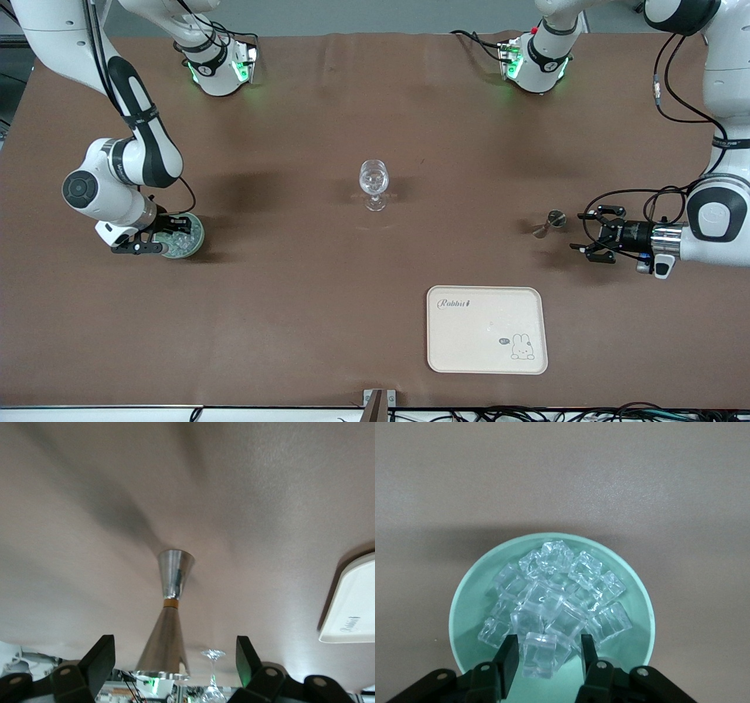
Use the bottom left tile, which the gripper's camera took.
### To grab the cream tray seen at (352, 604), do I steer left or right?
right

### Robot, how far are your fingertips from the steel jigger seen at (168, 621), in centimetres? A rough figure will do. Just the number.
4

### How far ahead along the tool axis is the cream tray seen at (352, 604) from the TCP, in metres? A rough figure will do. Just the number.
0.14

